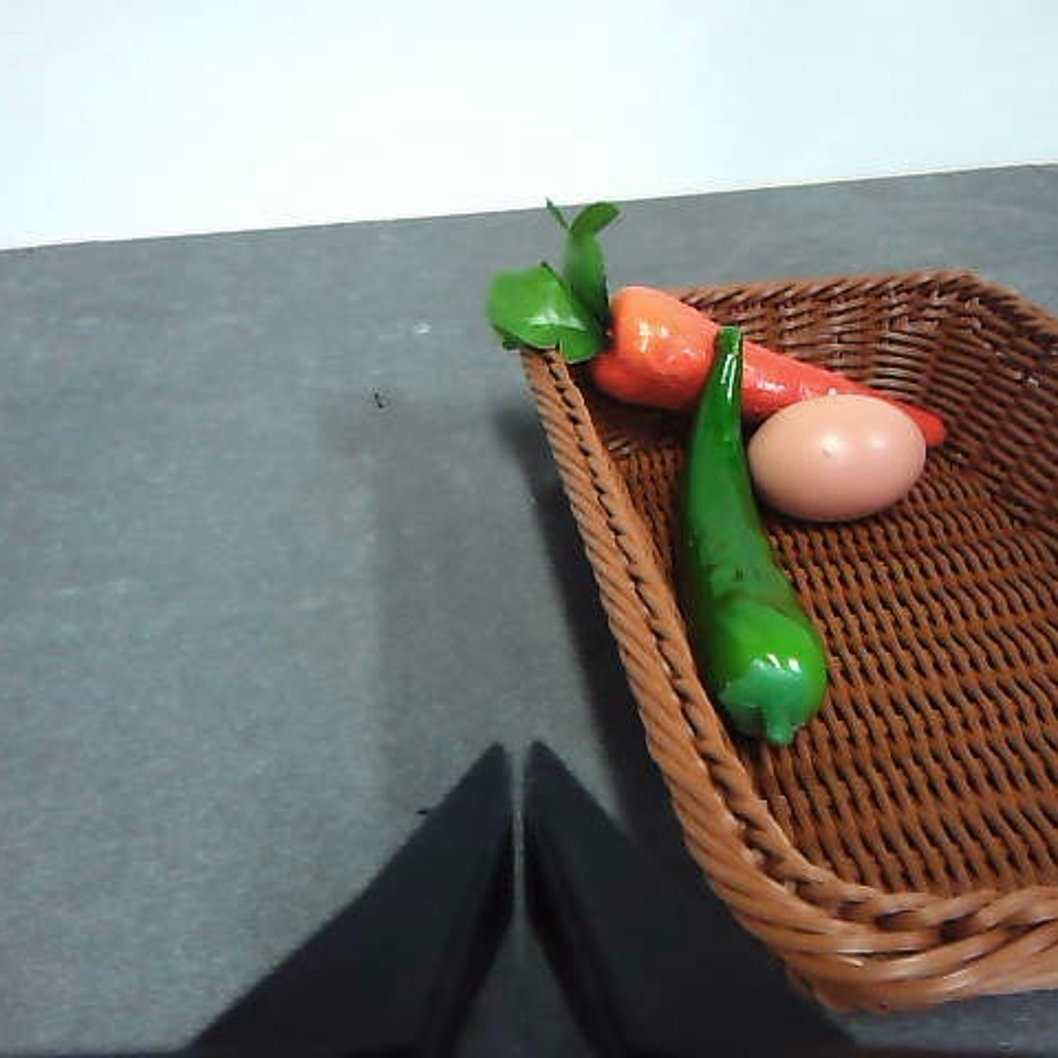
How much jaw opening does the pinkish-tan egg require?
about 5.8 cm
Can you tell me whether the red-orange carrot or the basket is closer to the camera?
the basket
